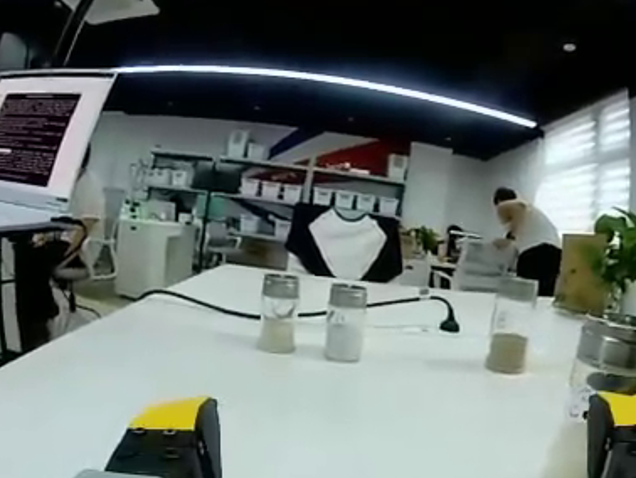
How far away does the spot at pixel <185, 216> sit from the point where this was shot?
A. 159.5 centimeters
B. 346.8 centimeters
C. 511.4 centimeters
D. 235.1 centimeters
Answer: C. 511.4 centimeters
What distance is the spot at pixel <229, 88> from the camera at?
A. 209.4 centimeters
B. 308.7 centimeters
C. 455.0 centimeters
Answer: C. 455.0 centimeters
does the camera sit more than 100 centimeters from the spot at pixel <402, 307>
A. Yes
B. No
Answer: B. No
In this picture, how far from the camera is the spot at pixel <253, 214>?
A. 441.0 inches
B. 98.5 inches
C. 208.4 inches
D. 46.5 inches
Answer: C. 208.4 inches
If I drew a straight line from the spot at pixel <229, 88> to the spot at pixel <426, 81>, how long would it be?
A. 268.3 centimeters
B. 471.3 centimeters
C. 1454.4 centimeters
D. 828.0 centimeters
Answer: A. 268.3 centimeters
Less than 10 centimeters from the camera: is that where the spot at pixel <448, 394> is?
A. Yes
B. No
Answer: B. No
